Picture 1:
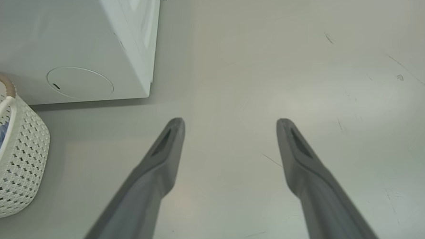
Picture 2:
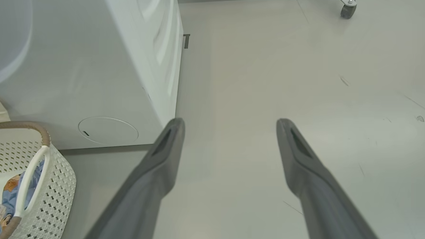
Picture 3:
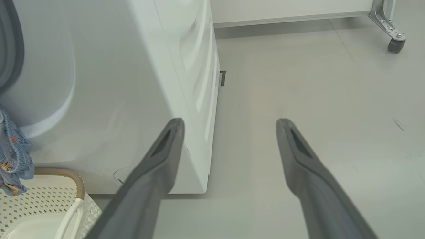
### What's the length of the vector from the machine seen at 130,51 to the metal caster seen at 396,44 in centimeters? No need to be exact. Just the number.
91

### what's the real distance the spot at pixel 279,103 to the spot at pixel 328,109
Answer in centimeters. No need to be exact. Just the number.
14

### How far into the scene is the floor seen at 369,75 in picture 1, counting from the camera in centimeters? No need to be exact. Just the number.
57

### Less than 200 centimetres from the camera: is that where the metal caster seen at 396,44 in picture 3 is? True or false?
true

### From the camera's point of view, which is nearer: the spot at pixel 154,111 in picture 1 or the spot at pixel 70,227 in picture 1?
spot at pixel 70,227 in picture 1

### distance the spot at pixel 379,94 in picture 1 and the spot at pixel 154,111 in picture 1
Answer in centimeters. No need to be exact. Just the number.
53

